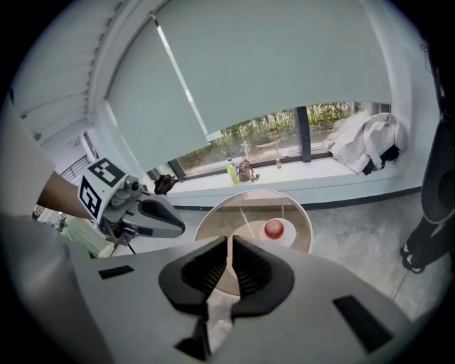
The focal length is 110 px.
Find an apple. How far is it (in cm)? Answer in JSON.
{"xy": [274, 227], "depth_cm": 41.1}
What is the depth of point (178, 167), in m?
1.759
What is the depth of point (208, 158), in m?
1.556
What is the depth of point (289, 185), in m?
0.862
